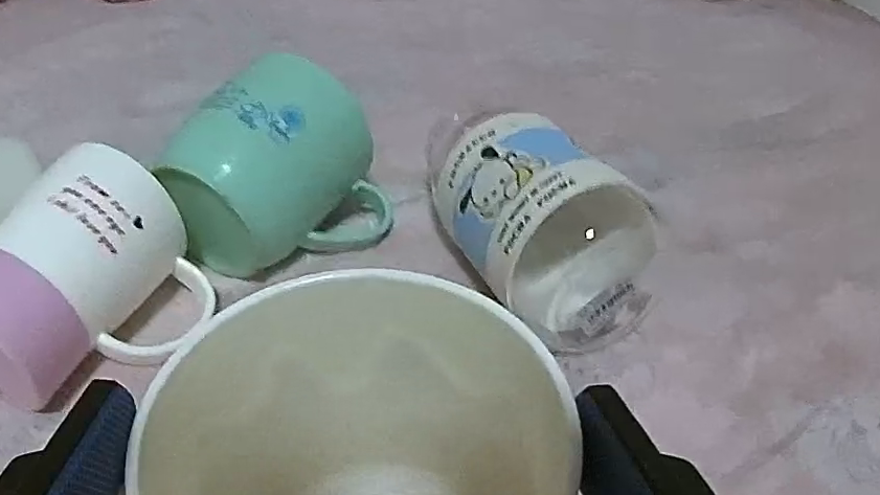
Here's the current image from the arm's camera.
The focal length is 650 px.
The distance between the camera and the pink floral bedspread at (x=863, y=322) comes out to 261 mm.
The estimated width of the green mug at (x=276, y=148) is 105 mm.
